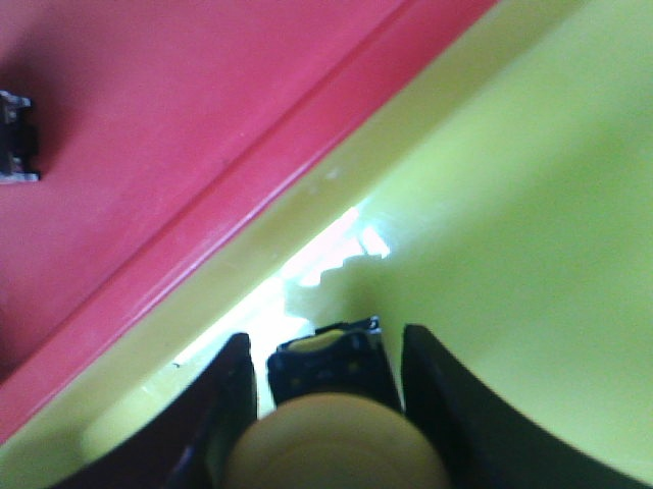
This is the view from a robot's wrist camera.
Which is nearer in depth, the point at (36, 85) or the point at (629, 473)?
the point at (629, 473)
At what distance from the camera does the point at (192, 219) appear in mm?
approximately 142mm
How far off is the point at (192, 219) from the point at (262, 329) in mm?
approximately 50mm
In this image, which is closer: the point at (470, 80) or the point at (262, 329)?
the point at (470, 80)
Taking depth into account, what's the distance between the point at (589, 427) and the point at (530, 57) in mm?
approximately 111mm
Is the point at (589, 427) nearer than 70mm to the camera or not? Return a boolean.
false
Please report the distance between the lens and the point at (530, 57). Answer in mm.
approximately 147mm
